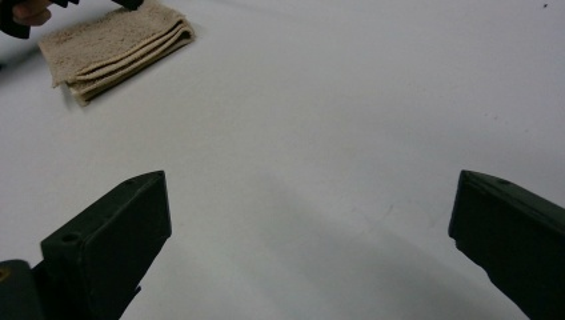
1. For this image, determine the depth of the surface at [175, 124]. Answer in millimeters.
Looks like 209mm.
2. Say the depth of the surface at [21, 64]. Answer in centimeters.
Roughly 32.8cm.
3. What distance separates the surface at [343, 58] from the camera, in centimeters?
The surface at [343, 58] sits about 21.7cm away.
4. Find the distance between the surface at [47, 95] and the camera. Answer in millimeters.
About 273mm.
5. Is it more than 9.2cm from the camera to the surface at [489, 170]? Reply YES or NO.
YES
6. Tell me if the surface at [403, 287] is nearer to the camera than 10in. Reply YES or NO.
YES
